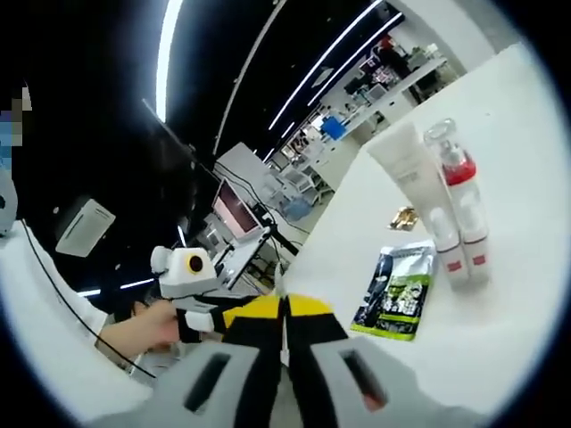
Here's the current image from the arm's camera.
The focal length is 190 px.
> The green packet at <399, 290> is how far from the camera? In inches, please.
That's 8.5 inches.
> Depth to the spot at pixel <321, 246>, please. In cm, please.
54.3 centimeters or so.
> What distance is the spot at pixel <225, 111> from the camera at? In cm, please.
It's roughly 316.6 centimeters from the lens.
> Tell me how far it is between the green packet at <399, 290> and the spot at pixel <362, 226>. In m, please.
I'd say 0.239 meters.
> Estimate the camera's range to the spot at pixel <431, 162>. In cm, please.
The camera is 13.2 centimeters from the spot at pixel <431, 162>.
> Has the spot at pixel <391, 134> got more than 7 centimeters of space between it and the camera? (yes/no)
Yes.
